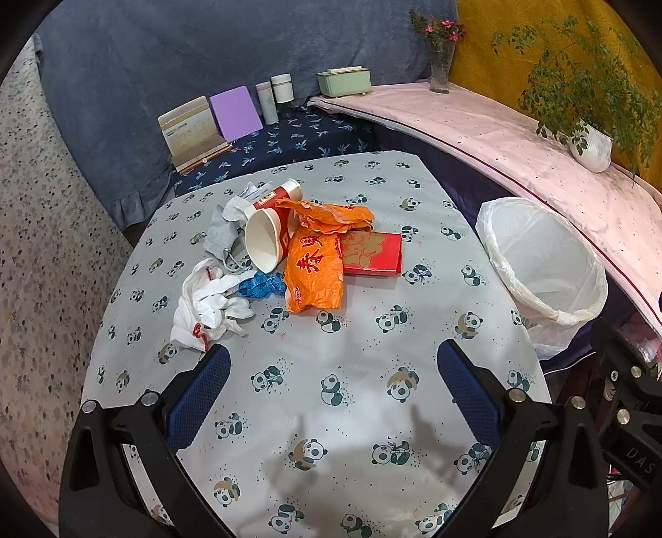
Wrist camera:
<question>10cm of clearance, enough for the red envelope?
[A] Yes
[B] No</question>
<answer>A</answer>
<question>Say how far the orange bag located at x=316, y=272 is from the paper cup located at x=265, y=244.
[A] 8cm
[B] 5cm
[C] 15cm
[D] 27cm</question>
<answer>A</answer>
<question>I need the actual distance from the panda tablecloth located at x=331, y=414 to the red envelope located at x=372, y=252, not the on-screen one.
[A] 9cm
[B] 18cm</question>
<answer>B</answer>
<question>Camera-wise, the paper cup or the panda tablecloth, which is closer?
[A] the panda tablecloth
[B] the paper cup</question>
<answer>A</answer>
